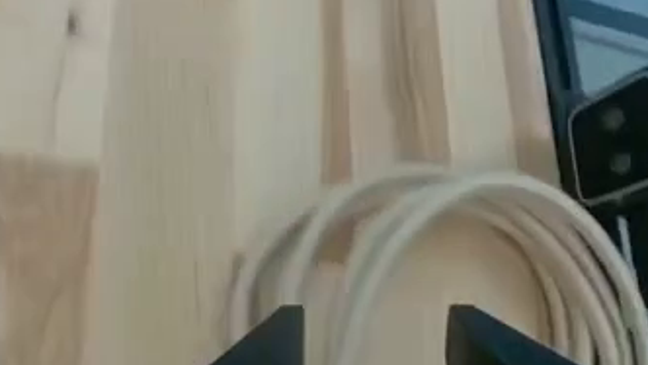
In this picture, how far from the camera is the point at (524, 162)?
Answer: ~26.7 centimetres.
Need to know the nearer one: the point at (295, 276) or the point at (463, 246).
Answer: The point at (295, 276).
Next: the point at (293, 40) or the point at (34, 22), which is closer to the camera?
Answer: The point at (34, 22).
